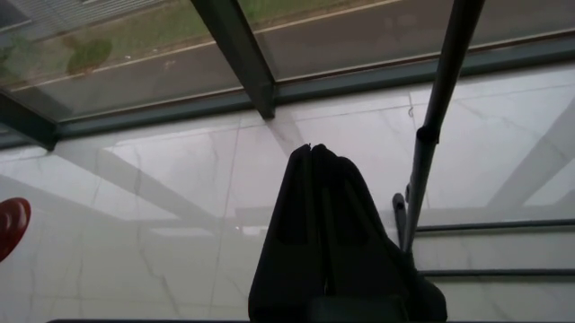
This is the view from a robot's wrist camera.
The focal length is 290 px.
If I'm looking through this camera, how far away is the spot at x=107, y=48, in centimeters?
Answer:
109.5
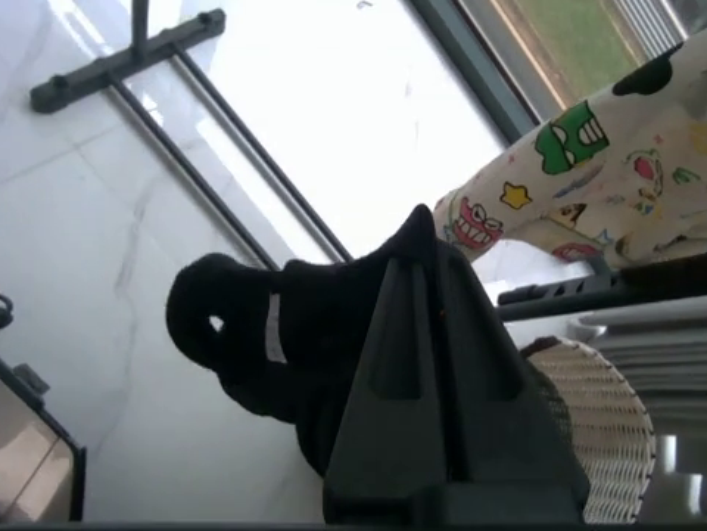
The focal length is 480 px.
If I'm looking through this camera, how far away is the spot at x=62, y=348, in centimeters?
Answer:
83.3
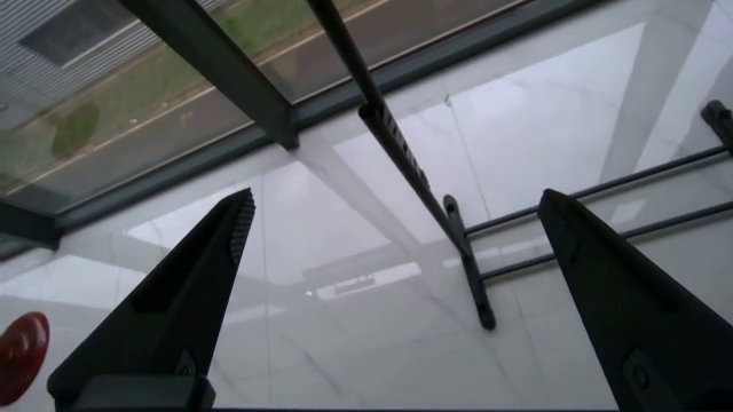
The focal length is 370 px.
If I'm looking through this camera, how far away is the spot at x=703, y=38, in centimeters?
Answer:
102.5
